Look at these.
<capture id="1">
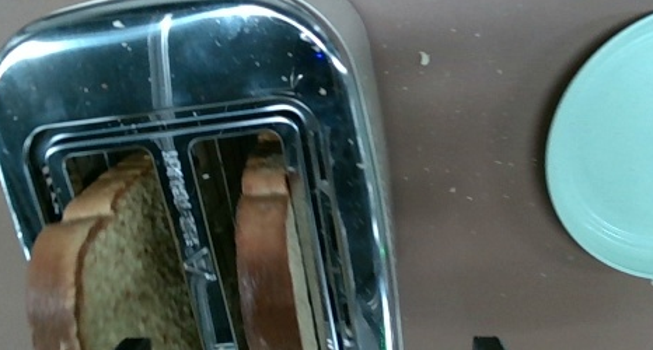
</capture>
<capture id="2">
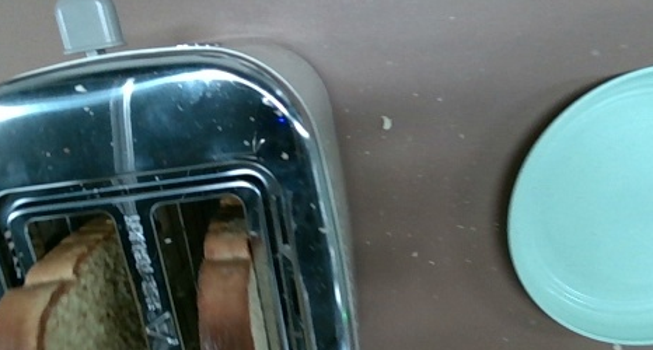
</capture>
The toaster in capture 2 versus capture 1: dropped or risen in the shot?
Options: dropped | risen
dropped

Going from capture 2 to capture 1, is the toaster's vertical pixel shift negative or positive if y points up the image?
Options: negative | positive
positive

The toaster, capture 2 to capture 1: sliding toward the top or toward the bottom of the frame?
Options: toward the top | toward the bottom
toward the top

